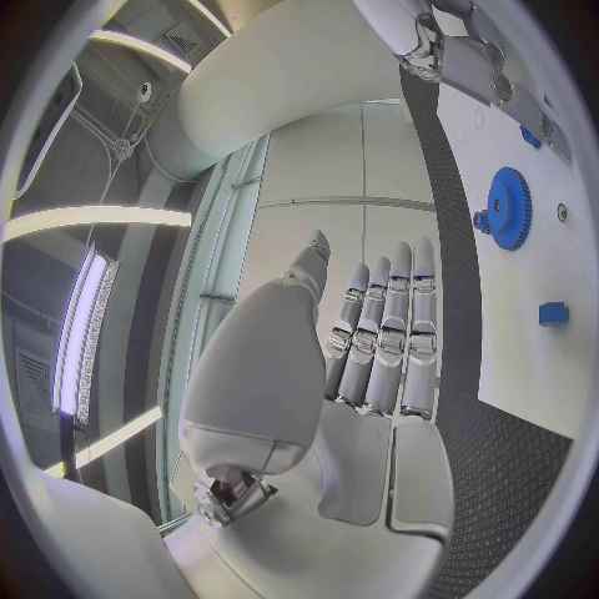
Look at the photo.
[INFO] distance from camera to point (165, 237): 1.50 m
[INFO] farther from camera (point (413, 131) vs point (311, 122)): point (311, 122)
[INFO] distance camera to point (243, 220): 1.93 m
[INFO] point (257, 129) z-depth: 1.17 m
